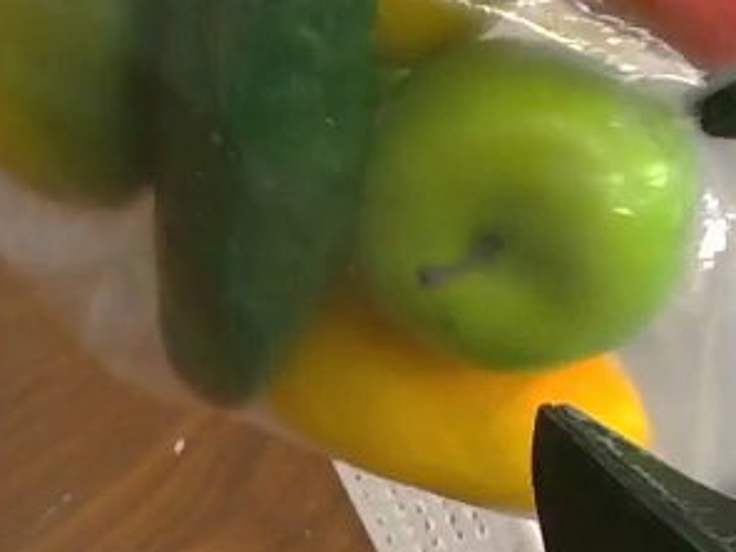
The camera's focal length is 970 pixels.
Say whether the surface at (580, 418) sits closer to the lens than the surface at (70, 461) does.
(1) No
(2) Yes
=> 2
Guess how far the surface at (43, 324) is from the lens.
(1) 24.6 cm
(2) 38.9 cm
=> 2
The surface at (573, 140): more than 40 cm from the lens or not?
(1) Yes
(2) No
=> 2
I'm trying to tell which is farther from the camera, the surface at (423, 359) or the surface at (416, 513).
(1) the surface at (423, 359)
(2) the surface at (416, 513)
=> 2
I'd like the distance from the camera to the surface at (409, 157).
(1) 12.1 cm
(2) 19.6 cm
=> 2
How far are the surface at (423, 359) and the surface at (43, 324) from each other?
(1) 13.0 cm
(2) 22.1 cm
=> 2
